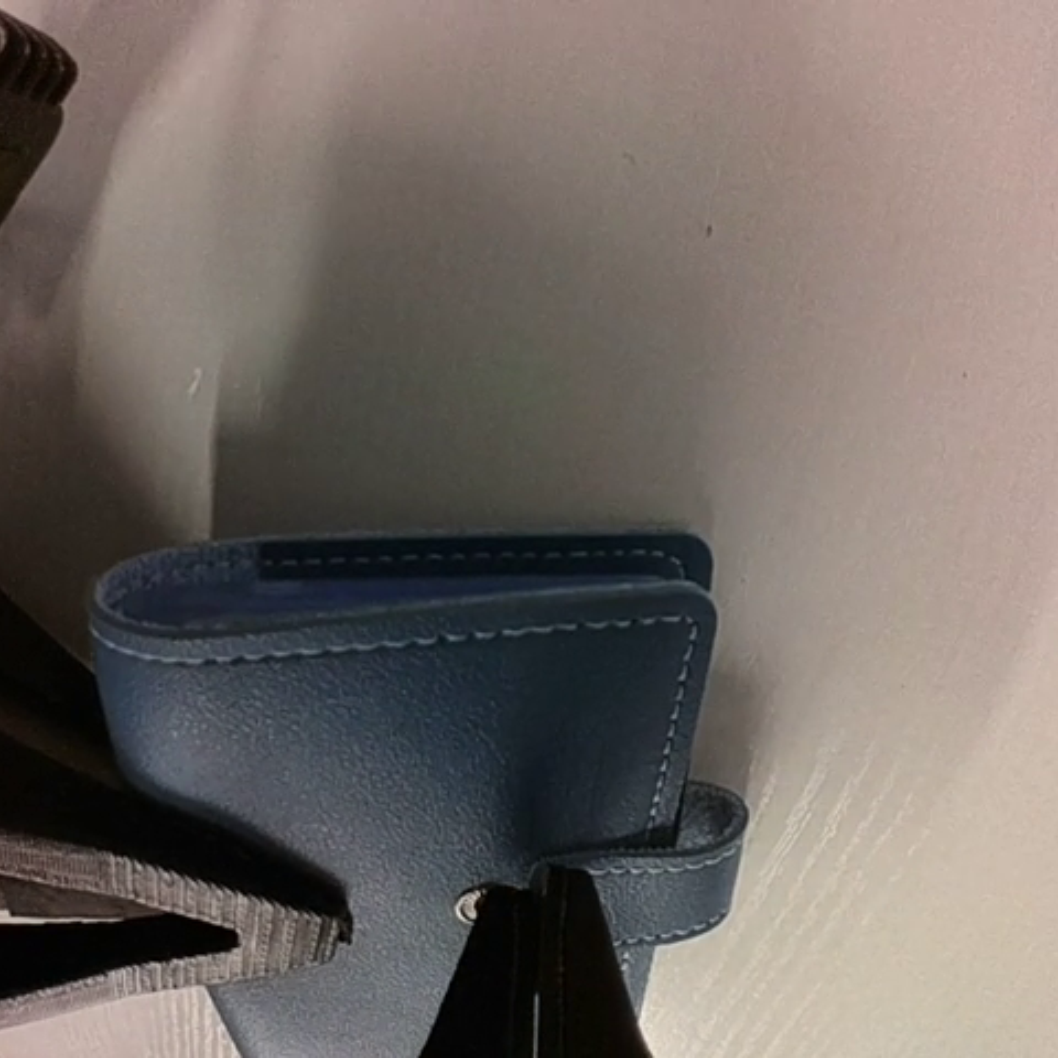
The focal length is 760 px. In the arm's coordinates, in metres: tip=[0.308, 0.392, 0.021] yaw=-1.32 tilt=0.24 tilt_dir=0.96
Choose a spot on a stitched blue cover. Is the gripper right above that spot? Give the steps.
Stitched blue cover: pixel (433, 717)
Going straight down, the gripper lands at: (543, 795)
Error right in the image ≈ -0.008 m
Error up in the image ≈ 0.033 m
Image right, in the arm's axes = (cos(yaw), sin(yaw)) = (cos(-1.32), sin(-1.32)) = (0.248, -0.969)
Image up, in the arm's axes = (-sin(yaw), cos(yaw)) = (0.969, 0.248)
Move = error right × image right + error up × image up = -0.008 × (0.248, -0.969) + 0.033 × (0.969, 0.248) = (0.030, 0.016) m
New position = tip + move = (0.308, 0.392) + (0.030, 0.016) = (0.338, 0.408) m
Distance to move = √(0.030² + 0.016²) = 0.034 m
Lined up (within 0.02 m)? 0.034 ≥ 0.02, so no
